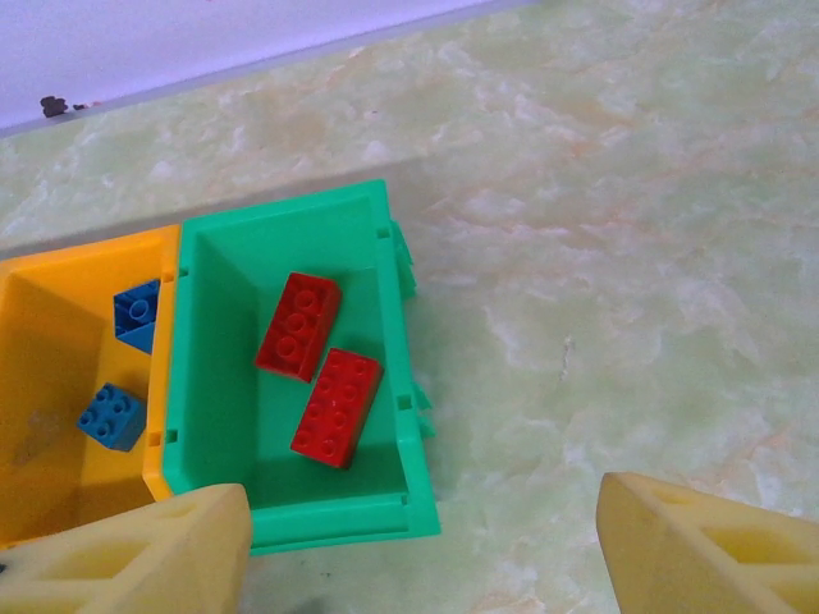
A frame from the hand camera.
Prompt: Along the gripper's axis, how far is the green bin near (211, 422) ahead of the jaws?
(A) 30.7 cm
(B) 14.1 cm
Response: (B) 14.1 cm

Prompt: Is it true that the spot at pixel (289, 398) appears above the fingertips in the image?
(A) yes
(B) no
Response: (A) yes

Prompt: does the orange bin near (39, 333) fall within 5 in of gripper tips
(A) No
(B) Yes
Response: (A) No

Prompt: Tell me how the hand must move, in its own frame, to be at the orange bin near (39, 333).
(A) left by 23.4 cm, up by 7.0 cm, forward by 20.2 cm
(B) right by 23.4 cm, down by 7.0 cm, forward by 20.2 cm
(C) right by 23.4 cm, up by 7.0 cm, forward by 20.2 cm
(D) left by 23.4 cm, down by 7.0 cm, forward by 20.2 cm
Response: (D) left by 23.4 cm, down by 7.0 cm, forward by 20.2 cm

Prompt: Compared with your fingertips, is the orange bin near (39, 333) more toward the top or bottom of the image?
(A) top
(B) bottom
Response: (A) top

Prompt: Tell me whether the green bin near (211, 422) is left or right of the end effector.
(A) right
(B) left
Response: (B) left

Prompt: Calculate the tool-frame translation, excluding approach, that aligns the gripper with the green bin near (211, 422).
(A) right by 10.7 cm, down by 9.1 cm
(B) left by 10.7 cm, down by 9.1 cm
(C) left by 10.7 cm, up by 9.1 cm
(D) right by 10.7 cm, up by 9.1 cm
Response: (B) left by 10.7 cm, down by 9.1 cm

